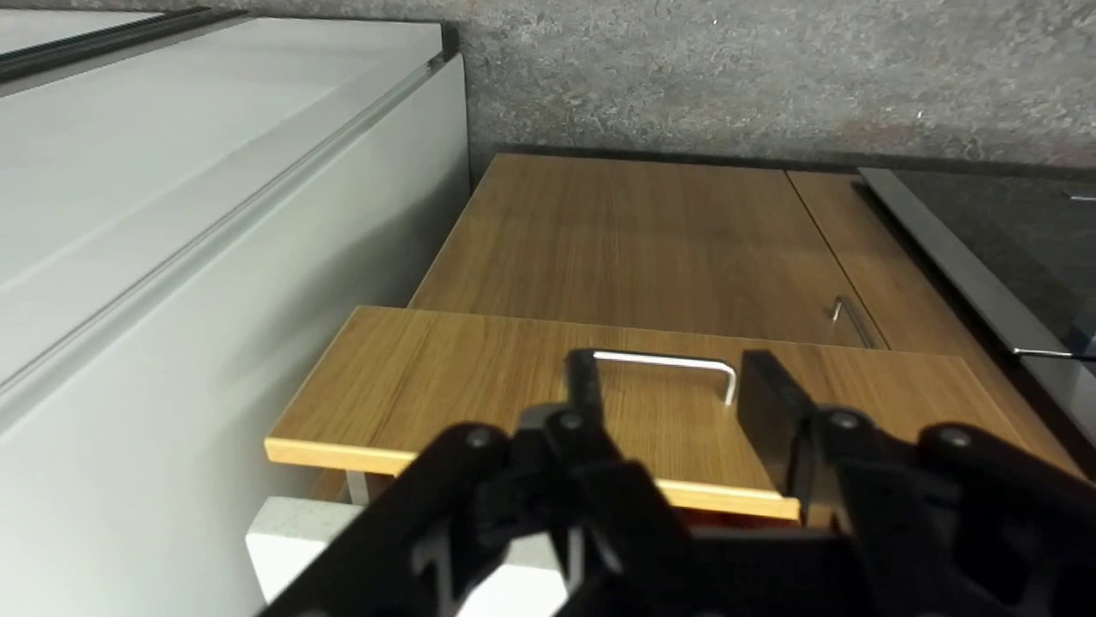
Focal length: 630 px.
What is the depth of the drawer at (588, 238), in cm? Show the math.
Physical size ≈ 44.8 cm
Opposite edges: (454, 227), (836, 260)
Apparent size = √((836 - 454)² + (260 - 227)²) = 383 px
Distance = focal length · physical size / apparent size = 630 · 44.8 / 383 = 73.7 cm
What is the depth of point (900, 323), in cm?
60.8
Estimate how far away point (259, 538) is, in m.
0.370
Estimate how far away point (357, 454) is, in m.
0.344
